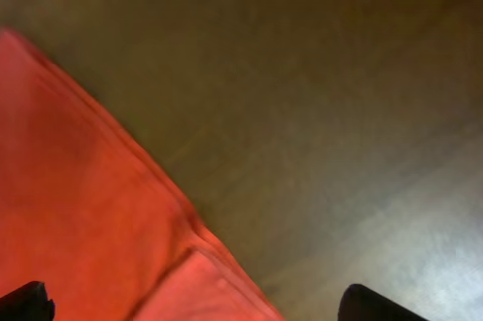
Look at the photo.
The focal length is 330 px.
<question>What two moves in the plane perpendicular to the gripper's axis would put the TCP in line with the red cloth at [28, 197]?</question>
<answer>It's 14.6 cm to the left and 6.1 cm down.</answer>
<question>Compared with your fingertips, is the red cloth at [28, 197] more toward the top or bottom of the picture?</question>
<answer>The red cloth at [28, 197] is closer to the top edge than the fingertips.</answer>
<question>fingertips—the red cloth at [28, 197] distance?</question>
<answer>The red cloth at [28, 197] is 24.0 cm away.</answer>
